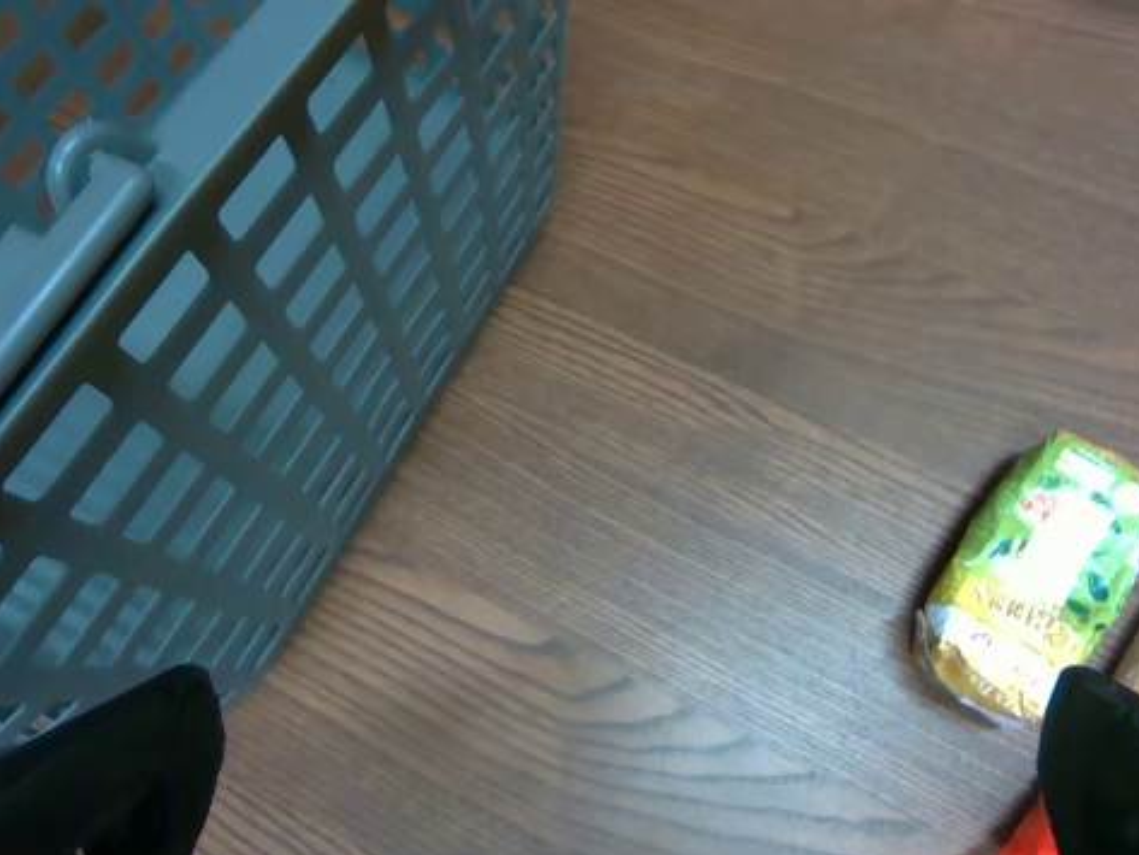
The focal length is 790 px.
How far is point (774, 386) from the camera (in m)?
0.425
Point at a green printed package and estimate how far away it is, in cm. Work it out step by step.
Pixel: (1029, 598)
Edge pixels: (966, 702), (1111, 455)
Span in pixels = √((1111 − 966)² + (702 − 455)²) = 286 px
True span ≈ 13.6 cm
Depth = focal length × true span ÷ span in pixels = 790 × 13.6 ÷ 286 = 37.6 cm
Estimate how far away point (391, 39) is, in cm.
21.0
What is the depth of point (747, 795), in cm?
35.3
